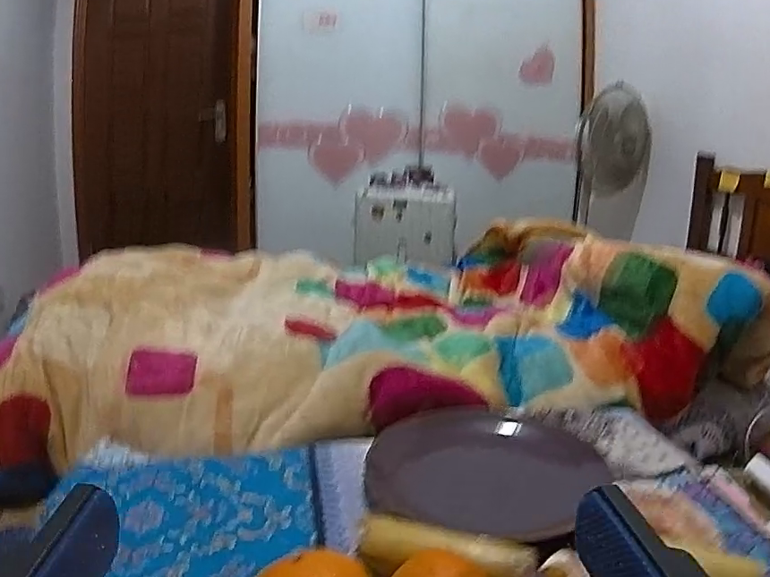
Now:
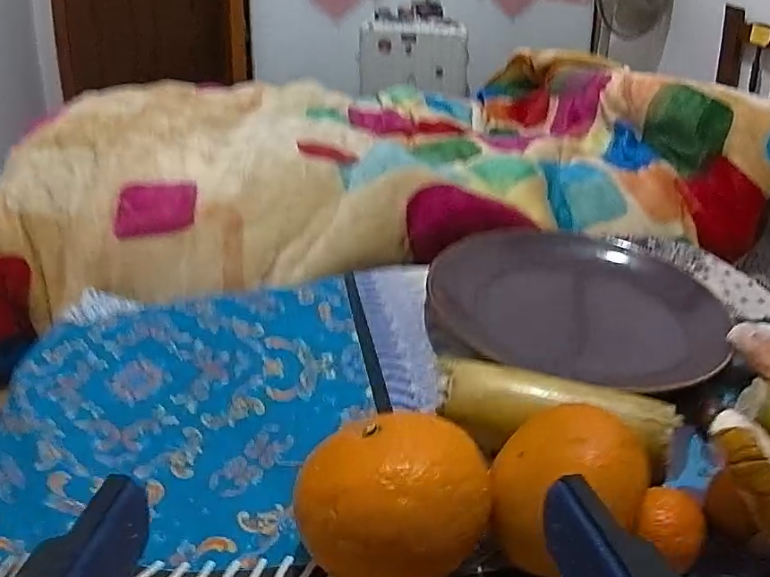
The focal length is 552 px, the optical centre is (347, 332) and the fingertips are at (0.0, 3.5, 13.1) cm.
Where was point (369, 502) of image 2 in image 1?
out of view
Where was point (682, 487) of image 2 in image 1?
out of view
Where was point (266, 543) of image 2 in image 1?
out of view
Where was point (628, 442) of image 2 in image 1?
[469, 574]
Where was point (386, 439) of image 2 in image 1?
[306, 563]
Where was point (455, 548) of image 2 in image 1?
out of view
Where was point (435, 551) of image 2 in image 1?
out of view
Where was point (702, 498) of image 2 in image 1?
out of view
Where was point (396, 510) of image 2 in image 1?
out of view
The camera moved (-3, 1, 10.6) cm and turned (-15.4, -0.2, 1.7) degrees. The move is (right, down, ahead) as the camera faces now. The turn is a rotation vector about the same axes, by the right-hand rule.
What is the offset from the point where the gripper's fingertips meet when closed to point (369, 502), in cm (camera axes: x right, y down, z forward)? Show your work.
In image 1: out of view, so can't triangulate
Depth by eye ≈ 15.9 cm
Right of the camera ≈ 0.6 cm
Down from the camera ≈ 5.1 cm
From the fingertips = (right, down, depth) - fingertips = (0.6, 5.1, 15.9) - (0.0, 3.5, 13.1) = (0.6, 1.6, 2.8) cm
Between the fingers? no
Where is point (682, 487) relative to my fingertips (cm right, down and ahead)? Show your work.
In image 1: out of view, so can't triangulate
Depth by eye ≈ 20.5 cm
Right of the camera ≈ 14.9 cm
Down from the camera ≈ 6.9 cm
From the fingertips = (right, down, depth) - fingertips = (14.9, 6.9, 20.5) - (0.0, 3.5, 13.1) = (14.9, 3.4, 7.4) cm
Between the fingers? no
